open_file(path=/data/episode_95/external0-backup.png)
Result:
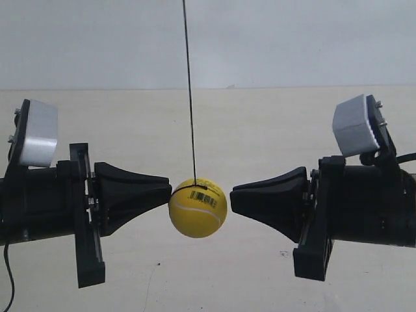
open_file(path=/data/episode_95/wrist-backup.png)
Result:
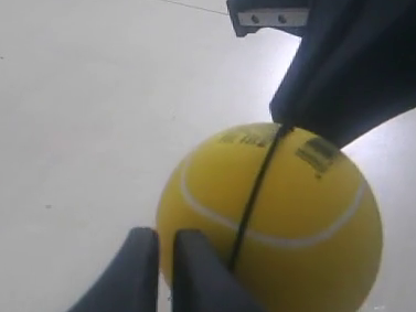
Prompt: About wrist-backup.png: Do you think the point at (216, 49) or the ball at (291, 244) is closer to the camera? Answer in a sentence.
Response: For the point at (216, 49) versus the ball at (291, 244), closer to the camera is the ball at (291, 244).

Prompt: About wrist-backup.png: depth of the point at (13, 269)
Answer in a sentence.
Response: The estimated depth of the point at (13, 269) from the camera is 35.3 cm.

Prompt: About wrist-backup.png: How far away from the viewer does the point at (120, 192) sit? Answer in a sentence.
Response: Looking through the camera, the point at (120, 192) is about 42.9 cm away.

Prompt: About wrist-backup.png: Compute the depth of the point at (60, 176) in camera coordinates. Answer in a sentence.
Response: In camera coordinates, the point at (60, 176) has a depth of 43.6 cm.

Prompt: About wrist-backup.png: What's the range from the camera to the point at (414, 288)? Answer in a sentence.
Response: From where the picture was taken, the point at (414, 288) is about 38.6 cm away.

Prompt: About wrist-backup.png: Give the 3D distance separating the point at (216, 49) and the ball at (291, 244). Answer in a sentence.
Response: Between the point at (216, 49) and the ball at (291, 244), the distance is 56.0 cm.

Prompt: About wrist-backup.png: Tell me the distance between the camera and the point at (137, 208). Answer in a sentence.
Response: The point at (137, 208) appears at a camera distance of 41.7 cm.

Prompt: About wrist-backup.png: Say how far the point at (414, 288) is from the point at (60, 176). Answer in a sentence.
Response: Measured in 3D, the distance from the point at (414, 288) to the point at (60, 176) is 27.5 cm.

